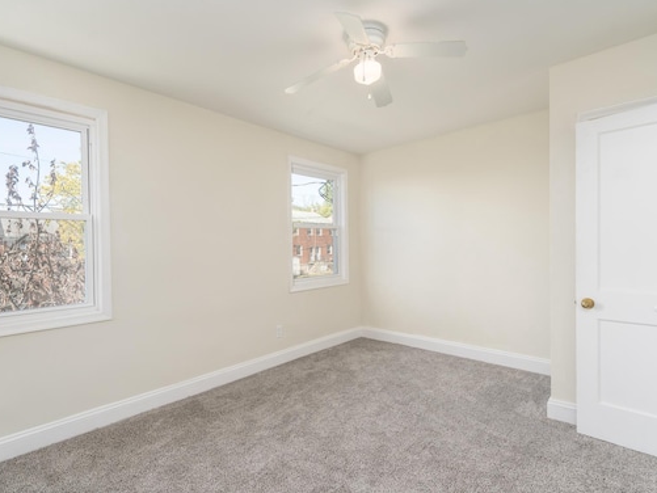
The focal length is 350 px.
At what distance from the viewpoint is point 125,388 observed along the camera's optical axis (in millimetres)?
2601

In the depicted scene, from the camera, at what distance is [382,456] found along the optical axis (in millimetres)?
2121

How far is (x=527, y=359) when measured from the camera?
352cm

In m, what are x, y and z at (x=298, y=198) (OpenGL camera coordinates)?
(-0.36, 0.55, -4.13)

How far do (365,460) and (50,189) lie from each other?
8.81ft

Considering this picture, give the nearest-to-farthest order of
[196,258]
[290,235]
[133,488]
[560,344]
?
1. [133,488]
2. [560,344]
3. [196,258]
4. [290,235]

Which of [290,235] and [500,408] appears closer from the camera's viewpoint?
[500,408]

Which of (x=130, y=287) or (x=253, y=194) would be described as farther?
(x=253, y=194)

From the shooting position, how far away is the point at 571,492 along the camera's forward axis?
5.98 ft

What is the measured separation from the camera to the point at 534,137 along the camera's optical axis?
3459 mm

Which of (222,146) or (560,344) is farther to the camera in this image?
(222,146)

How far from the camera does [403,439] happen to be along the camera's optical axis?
7.58 feet

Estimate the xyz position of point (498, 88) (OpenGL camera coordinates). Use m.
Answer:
(1.35, 1.25, -2.88)

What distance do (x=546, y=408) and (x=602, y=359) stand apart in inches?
25.0

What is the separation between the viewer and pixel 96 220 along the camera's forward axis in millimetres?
2499

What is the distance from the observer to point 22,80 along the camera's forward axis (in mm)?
2184

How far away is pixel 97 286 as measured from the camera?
2.51 metres

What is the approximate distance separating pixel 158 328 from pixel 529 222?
11.6 feet

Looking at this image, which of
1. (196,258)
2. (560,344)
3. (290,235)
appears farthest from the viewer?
(290,235)

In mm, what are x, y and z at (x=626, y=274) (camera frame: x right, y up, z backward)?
(1832, -176, -2245)

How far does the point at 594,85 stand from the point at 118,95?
3.33 meters

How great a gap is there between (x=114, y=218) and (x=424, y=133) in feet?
10.5

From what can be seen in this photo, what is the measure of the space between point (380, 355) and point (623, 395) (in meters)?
2.19
